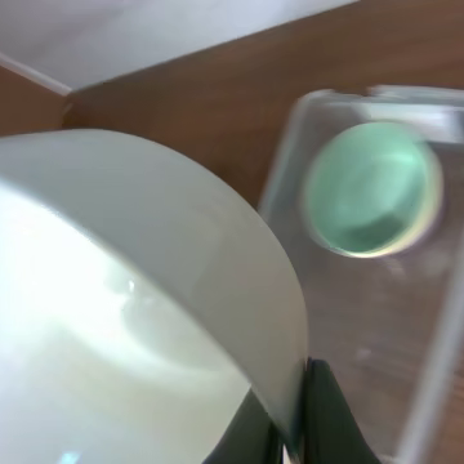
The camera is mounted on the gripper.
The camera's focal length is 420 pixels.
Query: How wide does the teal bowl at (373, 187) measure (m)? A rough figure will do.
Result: 0.12 m
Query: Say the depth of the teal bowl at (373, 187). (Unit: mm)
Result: 377 mm
